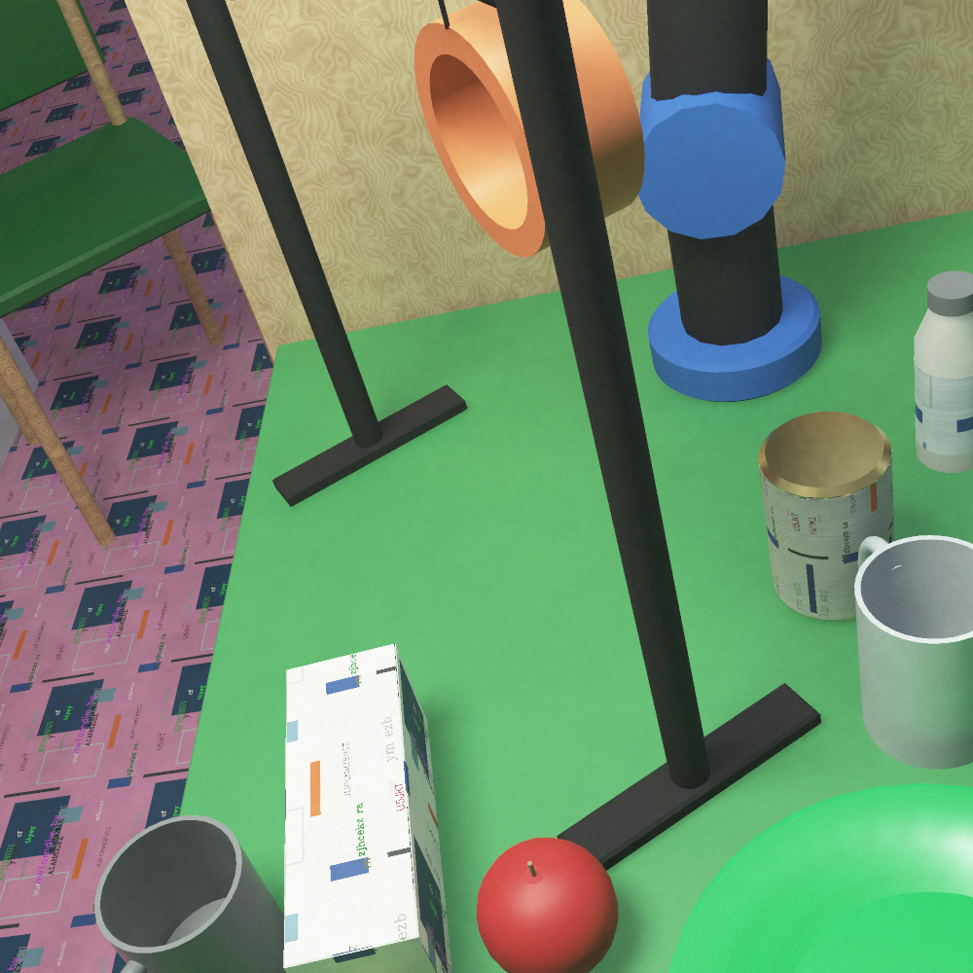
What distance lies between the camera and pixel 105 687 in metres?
1.847

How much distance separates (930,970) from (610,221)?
0.664 meters

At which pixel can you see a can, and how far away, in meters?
[824,507], 0.721 meters

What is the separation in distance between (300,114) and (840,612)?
57.3cm

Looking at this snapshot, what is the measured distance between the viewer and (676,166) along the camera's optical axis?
847 millimetres

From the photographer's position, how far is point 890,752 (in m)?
0.706

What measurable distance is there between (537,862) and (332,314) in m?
0.445

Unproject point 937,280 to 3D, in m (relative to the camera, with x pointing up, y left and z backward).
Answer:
(0.126, -0.276, -0.794)

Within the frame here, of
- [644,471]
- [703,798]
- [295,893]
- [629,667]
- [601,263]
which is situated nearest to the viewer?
[601,263]

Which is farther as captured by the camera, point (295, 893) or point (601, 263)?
point (295, 893)

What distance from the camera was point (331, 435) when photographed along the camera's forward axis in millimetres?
1045

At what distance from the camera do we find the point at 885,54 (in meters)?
0.994

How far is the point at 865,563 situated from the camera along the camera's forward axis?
0.678 m

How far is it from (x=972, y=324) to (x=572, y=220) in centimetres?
40.9

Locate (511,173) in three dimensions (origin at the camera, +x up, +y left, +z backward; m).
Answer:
(0.139, -0.011, -0.576)

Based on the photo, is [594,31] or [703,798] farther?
[703,798]

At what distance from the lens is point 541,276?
1124 millimetres

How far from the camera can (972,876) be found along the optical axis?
0.640 metres
